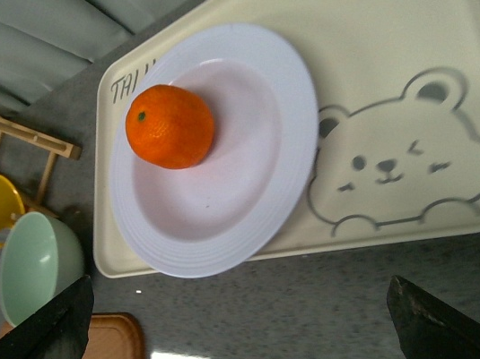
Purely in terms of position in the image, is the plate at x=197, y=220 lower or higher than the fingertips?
higher

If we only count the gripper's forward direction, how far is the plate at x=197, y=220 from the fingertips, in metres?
approx. 0.204 m

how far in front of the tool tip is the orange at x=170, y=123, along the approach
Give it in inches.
approx. 8.3 in

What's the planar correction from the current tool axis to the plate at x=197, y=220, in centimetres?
left by 1.4 cm, down by 10.9 cm

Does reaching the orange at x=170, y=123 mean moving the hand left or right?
left

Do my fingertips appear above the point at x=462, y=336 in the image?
yes

